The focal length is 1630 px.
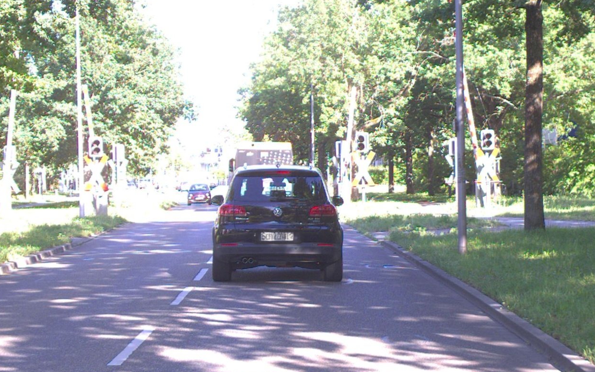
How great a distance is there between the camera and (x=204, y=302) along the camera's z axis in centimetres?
1934

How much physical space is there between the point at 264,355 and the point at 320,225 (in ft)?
26.7

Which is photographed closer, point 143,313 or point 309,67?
point 143,313

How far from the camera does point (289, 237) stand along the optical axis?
21.9m

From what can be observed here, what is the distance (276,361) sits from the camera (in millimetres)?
13344

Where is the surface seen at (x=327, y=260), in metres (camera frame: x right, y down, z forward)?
(0.40, 1.01, 22.13)

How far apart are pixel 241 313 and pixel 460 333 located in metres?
3.00

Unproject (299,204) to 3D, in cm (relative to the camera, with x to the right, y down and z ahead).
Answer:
(3, 25, 2207)

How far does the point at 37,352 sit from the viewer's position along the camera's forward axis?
14.3 m

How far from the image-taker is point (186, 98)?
74868 mm

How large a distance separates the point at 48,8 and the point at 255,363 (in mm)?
24183

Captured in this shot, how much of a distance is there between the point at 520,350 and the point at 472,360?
0.88 meters

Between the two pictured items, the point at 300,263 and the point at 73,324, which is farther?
the point at 300,263

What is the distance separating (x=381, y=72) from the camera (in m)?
73.1

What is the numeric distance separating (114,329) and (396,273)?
9.52 meters

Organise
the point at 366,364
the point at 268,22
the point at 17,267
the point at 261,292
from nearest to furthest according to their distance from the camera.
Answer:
the point at 366,364
the point at 261,292
the point at 17,267
the point at 268,22

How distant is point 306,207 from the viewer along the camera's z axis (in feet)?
72.0

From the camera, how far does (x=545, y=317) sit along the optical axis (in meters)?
15.7

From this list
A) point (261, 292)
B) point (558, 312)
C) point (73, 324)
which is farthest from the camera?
point (261, 292)

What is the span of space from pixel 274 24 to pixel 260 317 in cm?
6082

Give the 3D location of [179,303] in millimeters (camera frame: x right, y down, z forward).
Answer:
(-1386, 1365, 19194)

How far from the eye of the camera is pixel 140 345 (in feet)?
47.3

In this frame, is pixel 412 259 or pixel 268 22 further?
pixel 268 22
